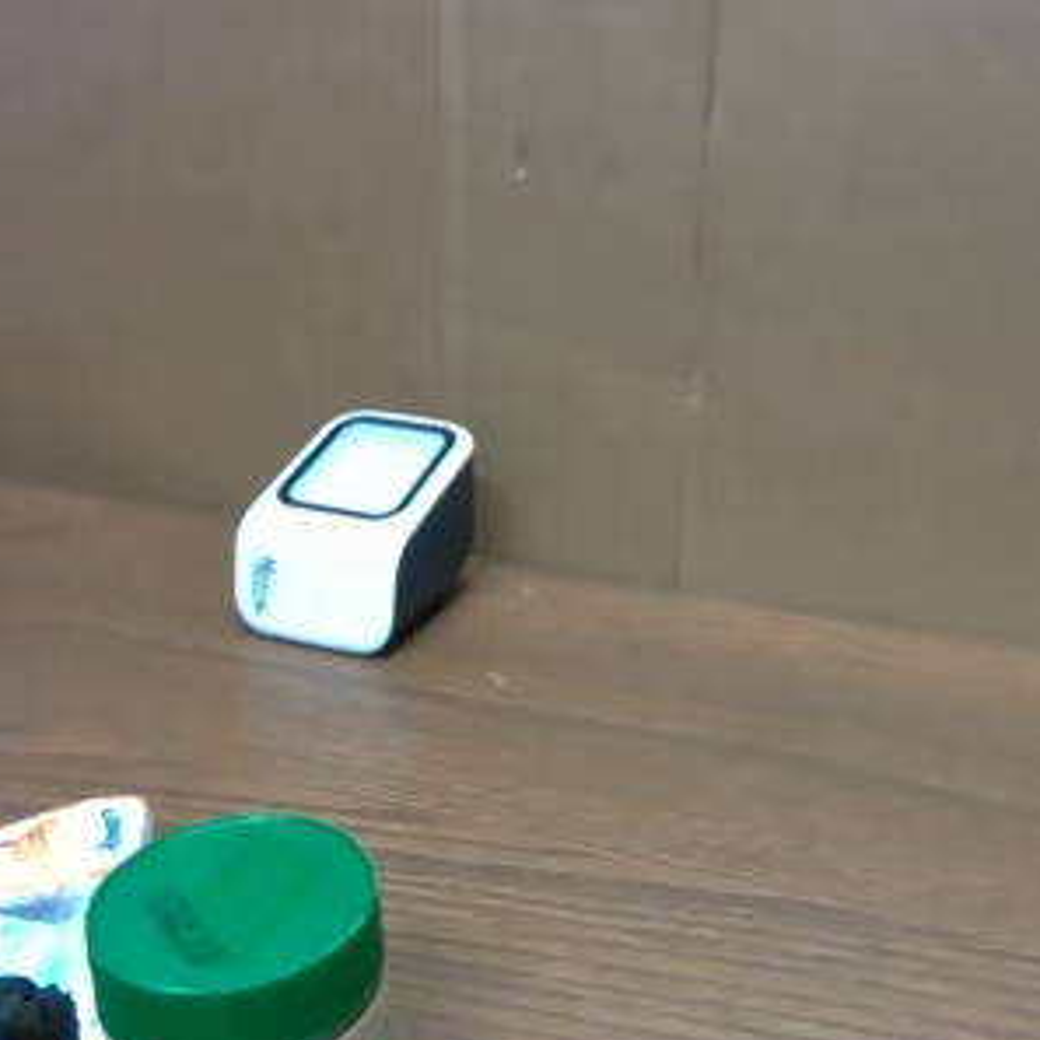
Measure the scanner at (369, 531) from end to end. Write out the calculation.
Actual span ≈ 11.4 cm
Endpoints: (246, 511), (471, 549)
Apparent span = √((471 - 246)² + (549 - 511)²) = 228 px
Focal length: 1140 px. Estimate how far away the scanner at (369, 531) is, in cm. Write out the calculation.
Depth = focal length · actual span / apparent span = 1140 · 11.4 / 228 = 57.0 cm
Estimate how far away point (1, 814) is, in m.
0.42
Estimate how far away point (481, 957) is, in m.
0.37
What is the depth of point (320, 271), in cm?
64.7
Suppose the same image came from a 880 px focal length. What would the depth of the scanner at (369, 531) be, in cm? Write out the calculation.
Depth = focal length · actual span / apparent span = 880 · 11.4 / 228 = 44.0 cm
